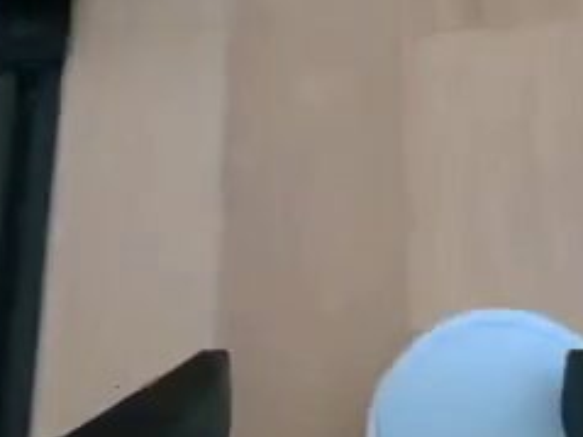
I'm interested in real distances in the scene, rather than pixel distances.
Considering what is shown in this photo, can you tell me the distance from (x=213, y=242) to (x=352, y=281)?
3.7cm

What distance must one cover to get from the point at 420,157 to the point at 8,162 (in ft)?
0.366

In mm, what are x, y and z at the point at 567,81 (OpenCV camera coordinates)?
(71, -35, 201)

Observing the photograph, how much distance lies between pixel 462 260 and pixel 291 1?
0.086 m

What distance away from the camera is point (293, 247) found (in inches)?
7.86

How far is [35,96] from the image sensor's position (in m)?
0.224

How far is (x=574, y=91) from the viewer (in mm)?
200

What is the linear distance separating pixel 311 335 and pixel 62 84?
0.329 ft

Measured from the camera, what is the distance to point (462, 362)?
0.114 m

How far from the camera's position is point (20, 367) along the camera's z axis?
20.2cm

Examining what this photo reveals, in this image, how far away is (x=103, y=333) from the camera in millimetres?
201

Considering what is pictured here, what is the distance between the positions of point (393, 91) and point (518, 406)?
0.114m

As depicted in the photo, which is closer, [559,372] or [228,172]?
[559,372]

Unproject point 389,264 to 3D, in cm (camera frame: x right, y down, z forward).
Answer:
(2.4, 1.2, 19.4)

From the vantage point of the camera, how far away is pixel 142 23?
22.5 cm

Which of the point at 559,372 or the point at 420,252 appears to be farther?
the point at 420,252

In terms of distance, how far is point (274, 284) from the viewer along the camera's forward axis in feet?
0.648

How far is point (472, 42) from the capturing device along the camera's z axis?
208 millimetres

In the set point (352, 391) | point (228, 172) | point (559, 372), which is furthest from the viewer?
point (228, 172)

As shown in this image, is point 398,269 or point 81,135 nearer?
point 398,269

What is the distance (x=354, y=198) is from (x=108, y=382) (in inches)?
3.02

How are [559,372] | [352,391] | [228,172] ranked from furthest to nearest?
[228,172]
[352,391]
[559,372]

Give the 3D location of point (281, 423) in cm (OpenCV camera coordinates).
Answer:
(-0.2, 4.9, 18.8)
